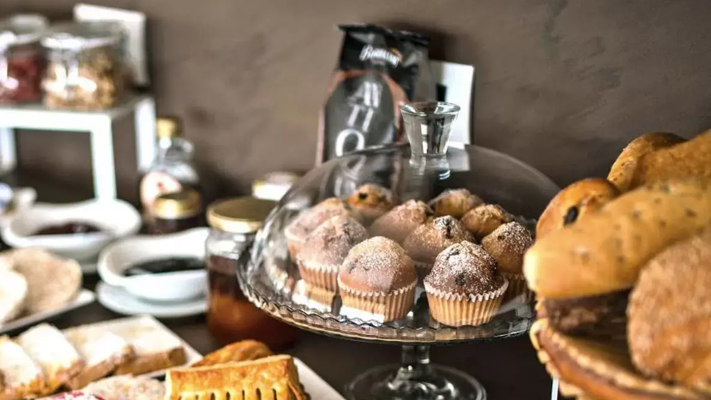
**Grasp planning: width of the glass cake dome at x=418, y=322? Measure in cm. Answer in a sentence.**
Edge to edge, the glass cake dome at x=418, y=322 spans 27.8 cm.

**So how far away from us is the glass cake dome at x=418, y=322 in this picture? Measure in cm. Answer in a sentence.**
The glass cake dome at x=418, y=322 is at a depth of 159.0 cm.

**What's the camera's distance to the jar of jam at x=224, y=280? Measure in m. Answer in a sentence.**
Seen from the camera, the jar of jam at x=224, y=280 lies at a depth of 1.840 m.

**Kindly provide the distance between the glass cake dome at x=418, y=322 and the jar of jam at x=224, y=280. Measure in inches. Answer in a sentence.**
Measured in 3D, the distance from the glass cake dome at x=418, y=322 to the jar of jam at x=224, y=280 is 11.6 in.

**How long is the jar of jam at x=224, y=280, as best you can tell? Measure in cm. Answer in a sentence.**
The maximum extent of the jar of jam at x=224, y=280 is roughly 13.8 cm.

